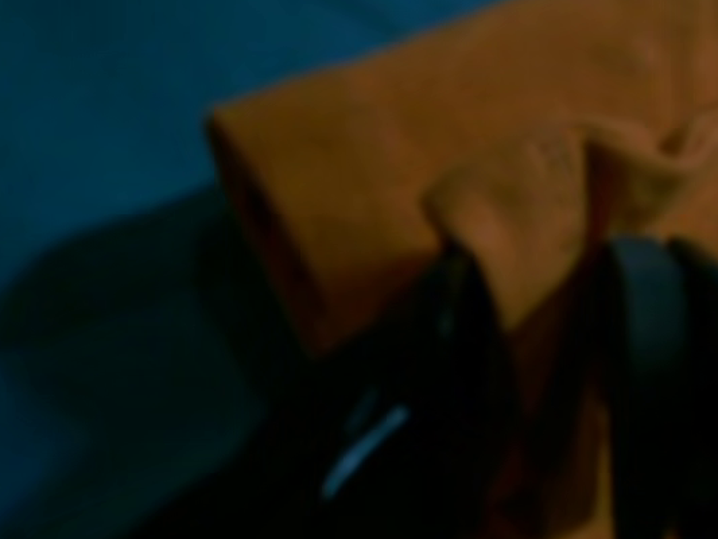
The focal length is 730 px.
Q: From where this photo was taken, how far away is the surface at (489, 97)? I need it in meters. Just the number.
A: 0.143
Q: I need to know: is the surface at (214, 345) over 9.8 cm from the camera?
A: yes
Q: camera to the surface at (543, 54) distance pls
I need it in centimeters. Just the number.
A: 14.6
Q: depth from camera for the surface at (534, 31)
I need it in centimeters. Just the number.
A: 14.7
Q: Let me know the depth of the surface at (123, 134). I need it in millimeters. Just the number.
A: 149
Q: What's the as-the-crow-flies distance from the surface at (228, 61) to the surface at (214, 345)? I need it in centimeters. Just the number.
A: 5.2
